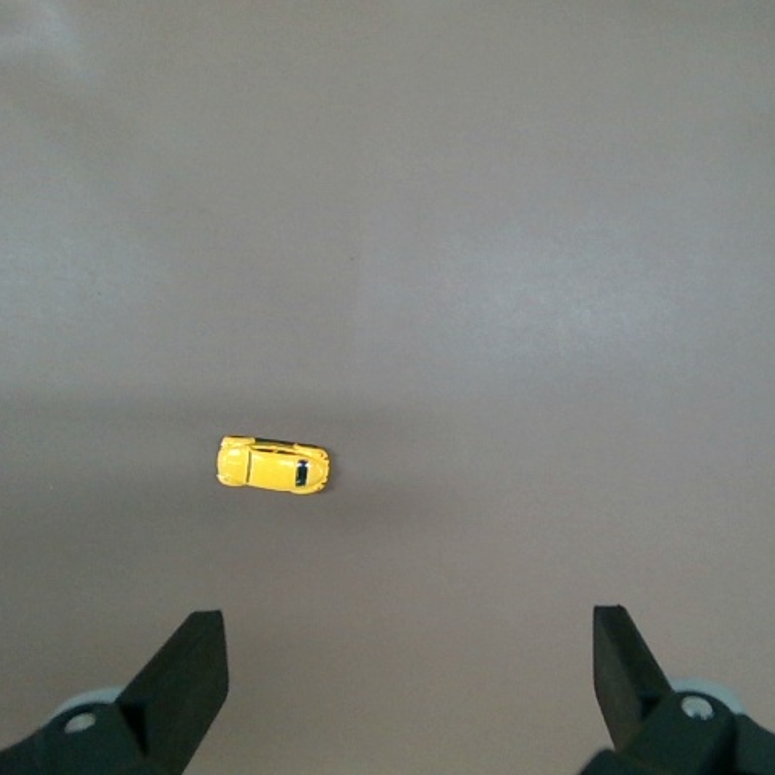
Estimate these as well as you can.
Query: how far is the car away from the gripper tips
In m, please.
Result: 0.436 meters
